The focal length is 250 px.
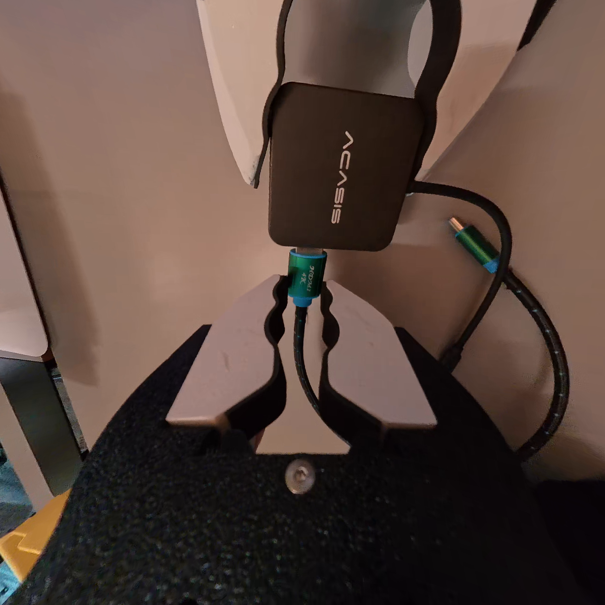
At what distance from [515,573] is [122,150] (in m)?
0.296

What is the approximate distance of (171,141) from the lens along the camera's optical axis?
0.644 feet

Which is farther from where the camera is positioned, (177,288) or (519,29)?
(177,288)

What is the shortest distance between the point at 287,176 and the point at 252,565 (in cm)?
11.4

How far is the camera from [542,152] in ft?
0.493

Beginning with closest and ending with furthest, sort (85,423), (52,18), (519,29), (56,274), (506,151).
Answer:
(519,29)
(506,151)
(52,18)
(56,274)
(85,423)

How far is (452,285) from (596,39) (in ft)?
0.466

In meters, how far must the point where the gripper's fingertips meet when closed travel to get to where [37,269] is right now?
0.304

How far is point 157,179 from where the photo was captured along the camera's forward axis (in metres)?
0.208

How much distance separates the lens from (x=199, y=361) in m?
0.078

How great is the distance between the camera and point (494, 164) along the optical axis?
0.515ft

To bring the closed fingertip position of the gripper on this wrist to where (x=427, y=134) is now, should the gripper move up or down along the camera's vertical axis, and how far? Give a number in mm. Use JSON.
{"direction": "up", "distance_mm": 57}

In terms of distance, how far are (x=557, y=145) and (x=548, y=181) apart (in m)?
0.019

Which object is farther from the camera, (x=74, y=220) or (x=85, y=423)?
(x=85, y=423)

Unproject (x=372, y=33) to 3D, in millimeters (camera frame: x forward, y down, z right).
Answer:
(151, -160, 42)

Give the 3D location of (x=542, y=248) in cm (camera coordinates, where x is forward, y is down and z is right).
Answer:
(16.4, -3.5, 15.6)

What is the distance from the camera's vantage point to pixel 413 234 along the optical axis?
0.587 feet

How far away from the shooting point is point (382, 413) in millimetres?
64

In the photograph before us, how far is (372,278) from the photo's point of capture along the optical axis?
19.4 cm

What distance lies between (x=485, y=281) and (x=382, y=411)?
161 millimetres

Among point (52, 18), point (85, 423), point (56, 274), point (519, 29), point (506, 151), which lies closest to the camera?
point (519, 29)

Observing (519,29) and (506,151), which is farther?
(506,151)

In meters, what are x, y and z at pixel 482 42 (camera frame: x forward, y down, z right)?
(0.080, -0.082, 0.057)

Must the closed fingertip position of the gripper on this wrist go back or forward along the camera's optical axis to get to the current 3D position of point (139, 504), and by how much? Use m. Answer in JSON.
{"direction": "back", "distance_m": 0.098}

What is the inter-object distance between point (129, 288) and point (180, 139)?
5.70 inches

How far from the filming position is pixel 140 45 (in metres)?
0.180

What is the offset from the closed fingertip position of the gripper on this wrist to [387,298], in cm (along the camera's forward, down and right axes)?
(5.4, 0.8, 6.6)
